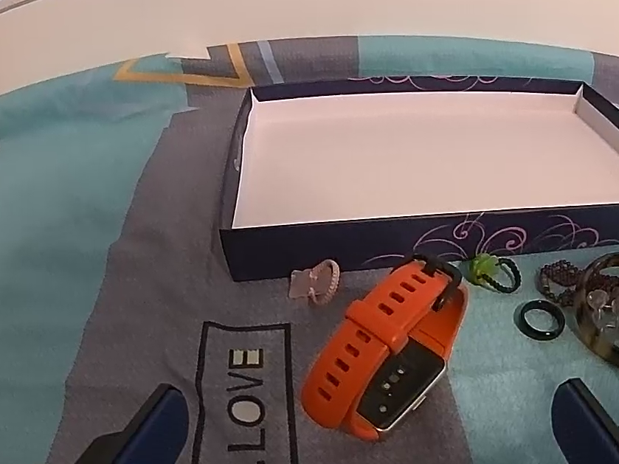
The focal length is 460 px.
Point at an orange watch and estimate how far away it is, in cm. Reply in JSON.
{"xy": [354, 386], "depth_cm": 12.6}
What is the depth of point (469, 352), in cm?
18.9
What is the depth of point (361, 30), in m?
0.40
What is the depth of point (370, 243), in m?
0.21
